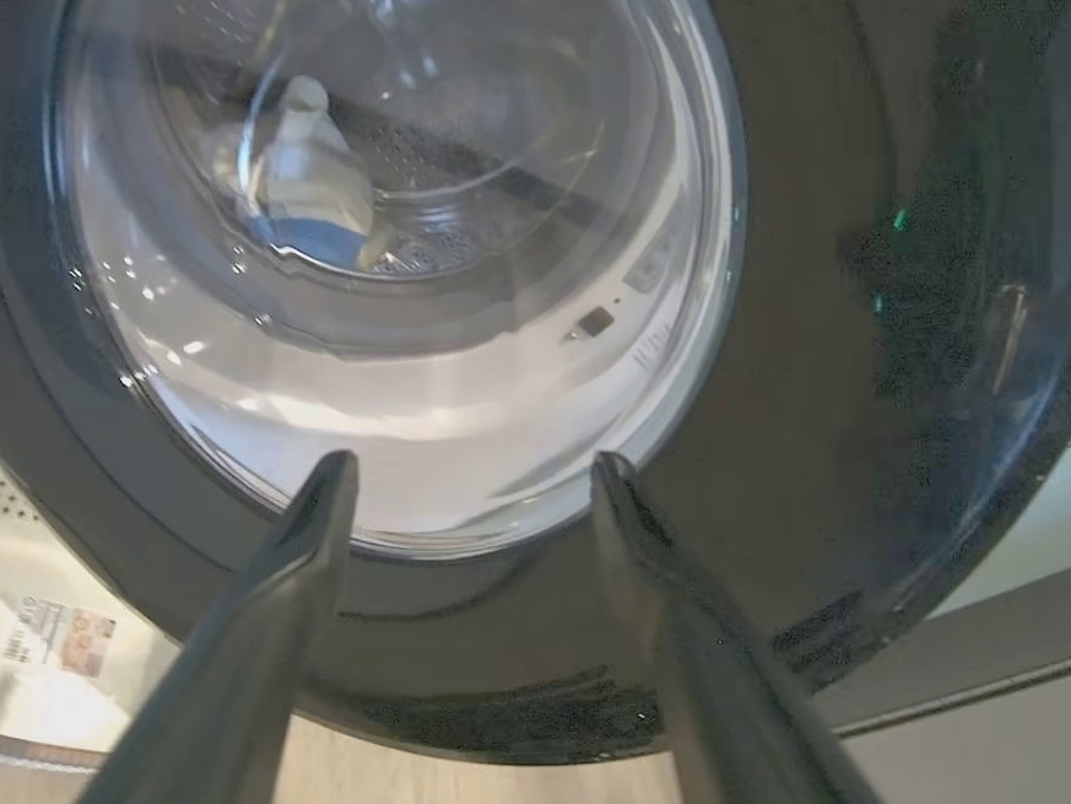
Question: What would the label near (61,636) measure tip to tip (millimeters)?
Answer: Around 79 millimeters, longest side.

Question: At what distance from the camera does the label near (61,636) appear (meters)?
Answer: The label near (61,636) sits about 0.505 meters away.

